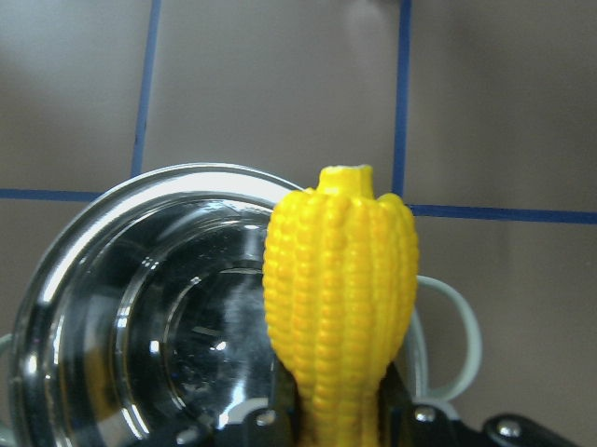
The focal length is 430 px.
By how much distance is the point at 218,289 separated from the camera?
0.35 metres

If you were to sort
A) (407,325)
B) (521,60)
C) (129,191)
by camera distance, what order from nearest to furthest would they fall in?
1. (407,325)
2. (129,191)
3. (521,60)

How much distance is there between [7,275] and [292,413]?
402 millimetres

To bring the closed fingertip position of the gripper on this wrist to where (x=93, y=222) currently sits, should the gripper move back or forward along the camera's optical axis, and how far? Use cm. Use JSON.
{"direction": "forward", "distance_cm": 10.7}

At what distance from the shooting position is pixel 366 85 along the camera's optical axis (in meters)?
0.39

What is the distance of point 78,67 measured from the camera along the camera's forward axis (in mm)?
433

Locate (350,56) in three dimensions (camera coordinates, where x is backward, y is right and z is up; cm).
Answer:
(-39.5, 4.6, 15.4)

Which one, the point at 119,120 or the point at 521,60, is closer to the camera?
the point at 521,60

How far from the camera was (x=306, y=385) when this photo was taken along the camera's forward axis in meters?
0.13

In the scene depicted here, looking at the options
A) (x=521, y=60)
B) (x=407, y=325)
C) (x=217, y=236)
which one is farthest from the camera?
(x=521, y=60)

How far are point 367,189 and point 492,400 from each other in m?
0.28

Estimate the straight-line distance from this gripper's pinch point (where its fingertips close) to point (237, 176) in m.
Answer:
0.14

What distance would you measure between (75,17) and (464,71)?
1.271ft

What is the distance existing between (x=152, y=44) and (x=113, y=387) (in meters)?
0.32

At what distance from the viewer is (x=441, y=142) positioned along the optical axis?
1.223 feet

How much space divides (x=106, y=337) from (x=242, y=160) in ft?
0.61

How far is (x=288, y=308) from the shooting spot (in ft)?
0.44

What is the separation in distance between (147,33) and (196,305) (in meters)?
0.28

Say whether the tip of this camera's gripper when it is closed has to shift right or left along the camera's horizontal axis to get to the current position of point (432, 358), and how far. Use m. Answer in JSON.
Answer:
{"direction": "right", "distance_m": 0.095}

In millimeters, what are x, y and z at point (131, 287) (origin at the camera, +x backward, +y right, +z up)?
(-328, -127, -47)

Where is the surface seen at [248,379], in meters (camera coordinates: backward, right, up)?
(-0.339, -0.040, -0.121)

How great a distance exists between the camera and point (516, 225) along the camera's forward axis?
0.35 m

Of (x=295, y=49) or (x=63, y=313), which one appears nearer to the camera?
(x=63, y=313)

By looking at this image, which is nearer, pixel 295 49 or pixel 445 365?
pixel 445 365

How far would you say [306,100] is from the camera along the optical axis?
395mm

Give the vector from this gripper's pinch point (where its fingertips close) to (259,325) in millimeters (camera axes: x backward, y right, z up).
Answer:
(-184, -44, -22)

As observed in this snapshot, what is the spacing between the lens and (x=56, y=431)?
0.851 ft
